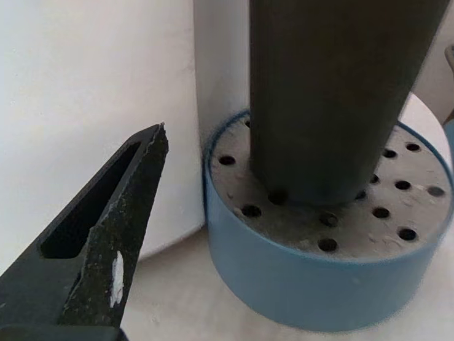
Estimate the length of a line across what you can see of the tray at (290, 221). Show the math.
Real span ≈ 10.3 cm
Edges: (205, 216), (445, 232)
Span in the image = √((445 - 205)² + (232 - 216)²) = 241 px
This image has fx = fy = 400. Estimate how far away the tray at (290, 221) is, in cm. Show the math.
Depth = focal length × real span / span in the image = 400 × 10.3 / 241 = 17.1 cm
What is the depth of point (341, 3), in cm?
11.7
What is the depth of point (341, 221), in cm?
16.6
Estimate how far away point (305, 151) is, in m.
0.156
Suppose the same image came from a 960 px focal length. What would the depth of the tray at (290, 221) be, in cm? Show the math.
Depth = focal length × real span / span in the image = 960 × 10.3 / 241 = 41.0 cm
